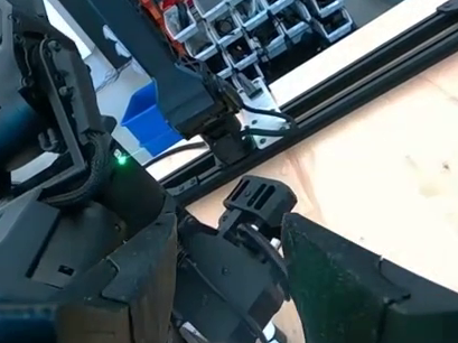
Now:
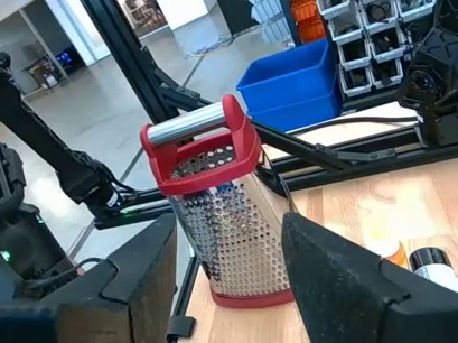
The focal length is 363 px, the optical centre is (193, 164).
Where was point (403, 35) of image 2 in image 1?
[252, 41]
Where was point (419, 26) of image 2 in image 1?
[262, 31]
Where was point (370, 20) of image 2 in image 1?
[220, 35]
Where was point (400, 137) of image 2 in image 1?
[203, 162]
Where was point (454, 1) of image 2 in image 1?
moved
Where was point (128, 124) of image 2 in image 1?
hidden
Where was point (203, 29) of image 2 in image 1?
hidden
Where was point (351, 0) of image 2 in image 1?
[197, 21]
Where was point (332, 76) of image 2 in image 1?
hidden
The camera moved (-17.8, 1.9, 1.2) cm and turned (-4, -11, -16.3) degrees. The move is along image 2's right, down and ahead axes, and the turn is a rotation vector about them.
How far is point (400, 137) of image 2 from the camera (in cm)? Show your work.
In image 1: (203, 162)
Lens distortion: small
Corrected for the turn = (203, 162) rotated by (4, 11, 16.3) degrees = (277, 150)
Parallax in x = 277 - 400 = -123 px
Pixels from centre = 277 - 193 = 84 px
Depth = (focal length × move right - pixels from centre × move ahead) / parallax = (363 × (-17.8) - 84 × 1.2) / (-123) = (-6461.4 - 100.8) / (-123) = -6562.2 / (-123) = 53.4 cm
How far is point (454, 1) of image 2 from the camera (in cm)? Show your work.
In image 1: it moved, so can't triangulate
Depth by eye ≈ 36.2 cm
